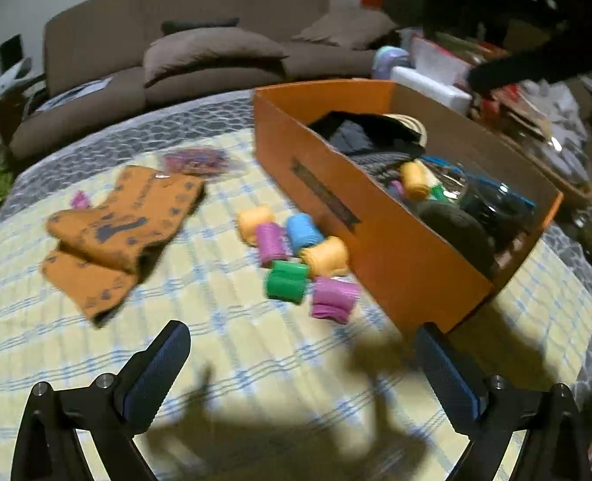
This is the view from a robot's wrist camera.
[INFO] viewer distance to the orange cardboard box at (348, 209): 192 mm
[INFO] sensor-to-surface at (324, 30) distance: 1204 mm
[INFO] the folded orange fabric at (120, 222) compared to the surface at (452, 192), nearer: the folded orange fabric at (120, 222)
